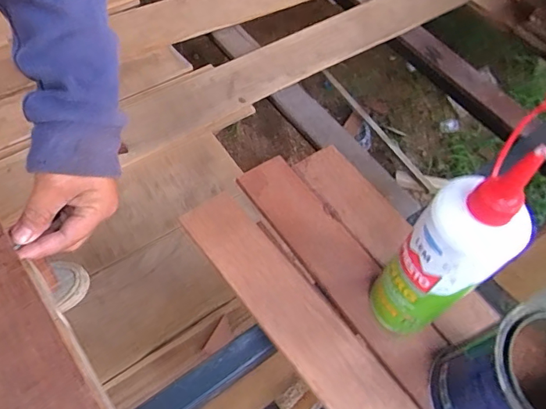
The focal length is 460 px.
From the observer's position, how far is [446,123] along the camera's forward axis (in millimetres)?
2086

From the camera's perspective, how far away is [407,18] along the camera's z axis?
1.368 metres

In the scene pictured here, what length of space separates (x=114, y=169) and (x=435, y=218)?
0.855ft

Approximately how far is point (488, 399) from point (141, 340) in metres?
0.615

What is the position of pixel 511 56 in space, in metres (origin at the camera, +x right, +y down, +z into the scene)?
(1.109, -0.693, 2.193)

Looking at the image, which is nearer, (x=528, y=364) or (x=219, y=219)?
(x=528, y=364)

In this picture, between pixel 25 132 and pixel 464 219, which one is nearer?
pixel 464 219

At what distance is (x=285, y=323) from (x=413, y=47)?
1155 mm

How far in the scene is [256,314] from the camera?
438mm

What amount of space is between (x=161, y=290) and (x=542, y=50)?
116.9 centimetres

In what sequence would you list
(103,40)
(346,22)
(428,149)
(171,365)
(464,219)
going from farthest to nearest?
(428,149), (346,22), (171,365), (103,40), (464,219)

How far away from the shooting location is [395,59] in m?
2.292

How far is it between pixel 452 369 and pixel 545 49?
117.1 centimetres

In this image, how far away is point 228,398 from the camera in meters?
0.748

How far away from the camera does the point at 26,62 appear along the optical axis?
1.156ft

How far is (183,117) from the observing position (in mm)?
1092

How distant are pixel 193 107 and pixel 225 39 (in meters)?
0.296

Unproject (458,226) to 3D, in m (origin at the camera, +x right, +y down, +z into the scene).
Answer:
(0.126, 0.015, 0.318)

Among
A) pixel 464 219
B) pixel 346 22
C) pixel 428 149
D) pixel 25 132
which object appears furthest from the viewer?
pixel 428 149

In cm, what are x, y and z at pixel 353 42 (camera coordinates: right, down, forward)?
(21.1, -42.8, 122.1)

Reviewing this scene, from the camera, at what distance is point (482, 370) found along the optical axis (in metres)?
0.340

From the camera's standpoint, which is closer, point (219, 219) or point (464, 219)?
point (464, 219)

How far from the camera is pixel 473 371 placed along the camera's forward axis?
35.5 cm
